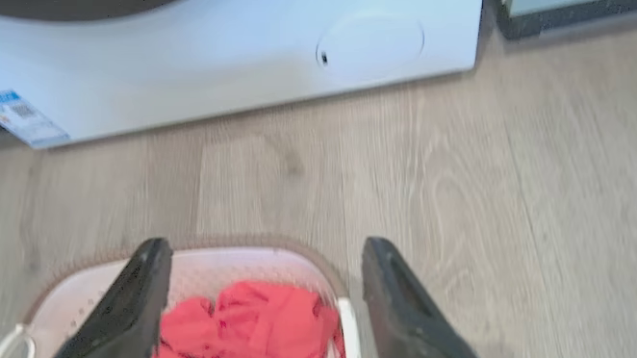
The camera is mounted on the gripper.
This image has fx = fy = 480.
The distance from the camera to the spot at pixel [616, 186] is 19.8 inches.
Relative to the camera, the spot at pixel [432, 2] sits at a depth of 18.3 inches.
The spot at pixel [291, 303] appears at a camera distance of 15.9 inches.
